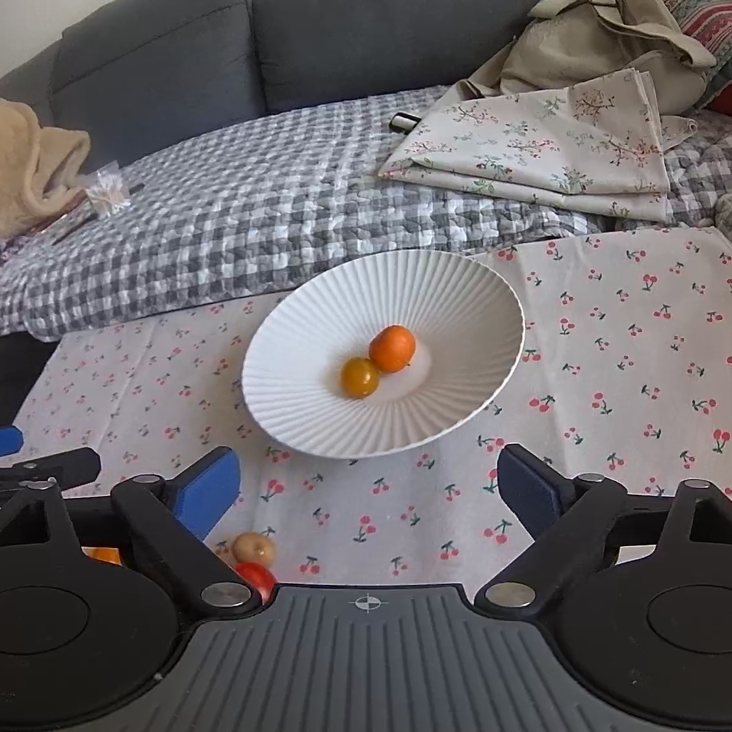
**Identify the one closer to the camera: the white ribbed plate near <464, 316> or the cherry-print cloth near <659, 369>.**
the cherry-print cloth

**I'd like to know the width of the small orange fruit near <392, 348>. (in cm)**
3.6 centimetres

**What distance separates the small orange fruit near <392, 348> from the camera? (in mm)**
357 millimetres

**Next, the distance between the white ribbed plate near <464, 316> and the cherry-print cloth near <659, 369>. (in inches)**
6.2 inches

